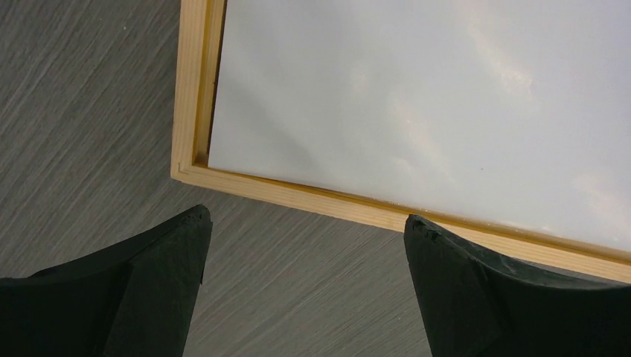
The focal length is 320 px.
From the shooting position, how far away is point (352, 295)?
0.281m

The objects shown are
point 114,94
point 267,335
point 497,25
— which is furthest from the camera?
point 267,335

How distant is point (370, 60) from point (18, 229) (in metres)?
0.314

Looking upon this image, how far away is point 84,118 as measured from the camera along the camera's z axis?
0.757ft

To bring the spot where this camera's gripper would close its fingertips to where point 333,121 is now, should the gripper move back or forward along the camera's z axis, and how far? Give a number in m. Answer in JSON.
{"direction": "forward", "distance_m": 0.076}

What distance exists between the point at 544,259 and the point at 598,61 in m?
0.145

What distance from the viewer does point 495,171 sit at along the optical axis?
0.772ft

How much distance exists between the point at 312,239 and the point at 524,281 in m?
0.200

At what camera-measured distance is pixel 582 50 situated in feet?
0.668

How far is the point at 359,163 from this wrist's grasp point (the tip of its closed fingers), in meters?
0.098

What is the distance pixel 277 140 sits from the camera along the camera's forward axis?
0.229 meters

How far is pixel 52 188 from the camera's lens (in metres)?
0.252

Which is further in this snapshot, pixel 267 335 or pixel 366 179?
pixel 267 335

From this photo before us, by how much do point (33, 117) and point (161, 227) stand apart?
0.654ft

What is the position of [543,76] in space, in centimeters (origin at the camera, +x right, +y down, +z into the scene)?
(15.1, -6.8, 21.0)

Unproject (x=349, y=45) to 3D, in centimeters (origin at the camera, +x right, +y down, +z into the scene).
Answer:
(2.2, -8.6, 20.7)

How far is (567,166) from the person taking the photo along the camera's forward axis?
232 mm

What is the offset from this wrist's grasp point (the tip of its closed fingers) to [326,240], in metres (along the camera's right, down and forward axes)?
(0.012, 0.032, 0.113)

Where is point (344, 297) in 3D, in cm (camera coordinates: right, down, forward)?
(2.5, 10.5, 28.3)

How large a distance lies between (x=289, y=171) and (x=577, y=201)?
220 mm

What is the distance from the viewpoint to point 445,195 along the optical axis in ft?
0.799

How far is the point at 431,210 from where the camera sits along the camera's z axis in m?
0.248

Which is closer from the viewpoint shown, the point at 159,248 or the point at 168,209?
the point at 159,248

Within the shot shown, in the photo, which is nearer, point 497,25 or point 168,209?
point 497,25

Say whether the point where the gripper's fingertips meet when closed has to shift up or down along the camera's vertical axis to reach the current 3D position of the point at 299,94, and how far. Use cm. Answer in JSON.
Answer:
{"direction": "up", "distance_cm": 7.6}

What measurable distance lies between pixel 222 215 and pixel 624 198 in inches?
12.12

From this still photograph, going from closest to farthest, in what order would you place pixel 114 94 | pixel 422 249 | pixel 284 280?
pixel 422 249, pixel 114 94, pixel 284 280
